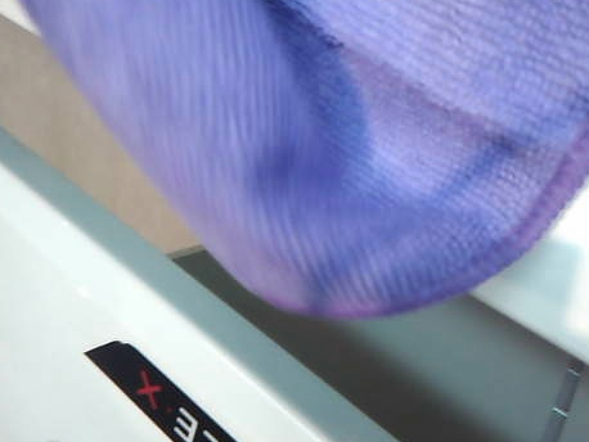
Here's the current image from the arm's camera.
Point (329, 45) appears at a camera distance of 5 in.
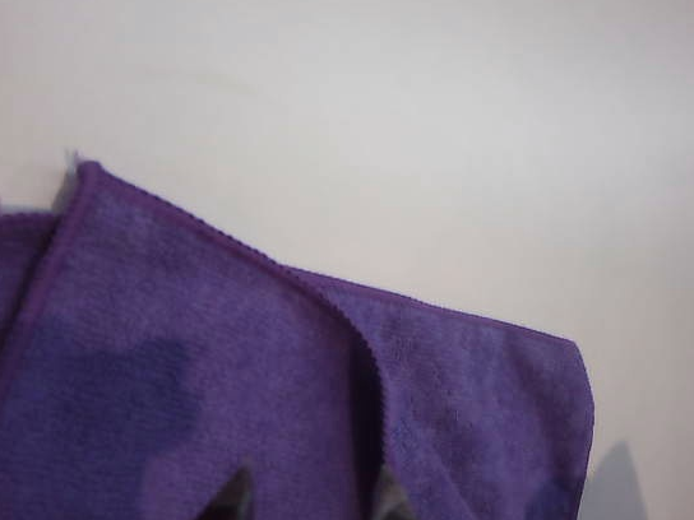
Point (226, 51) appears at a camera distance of 7 in.
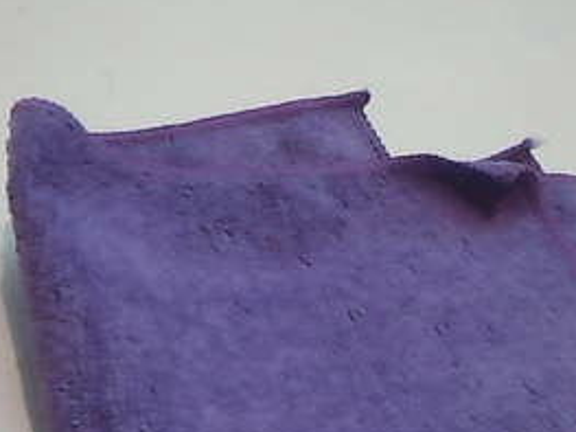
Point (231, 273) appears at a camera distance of 10 in.
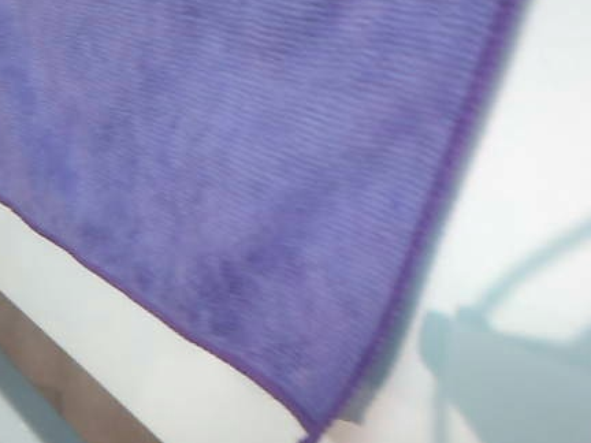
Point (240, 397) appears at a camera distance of 8 in.
